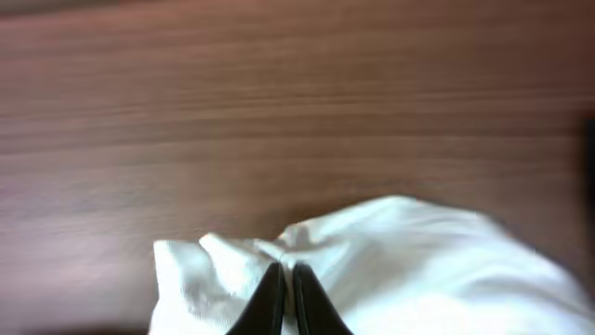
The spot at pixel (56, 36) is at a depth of 203 millimetres.
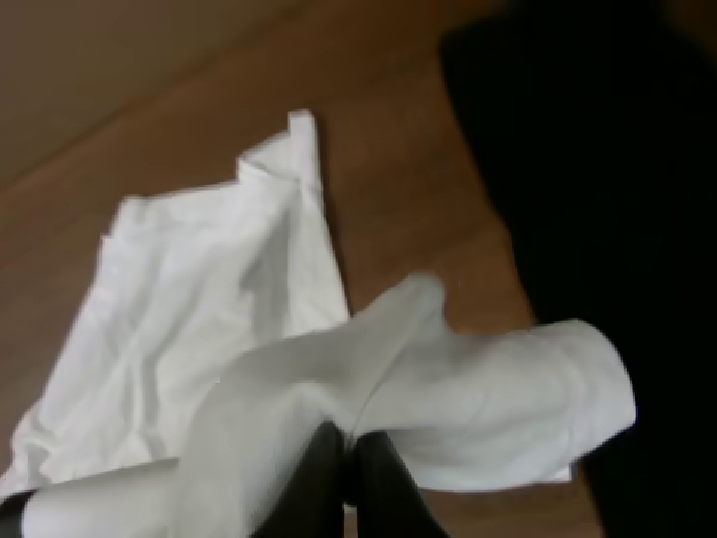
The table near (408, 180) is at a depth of 411 millimetres.
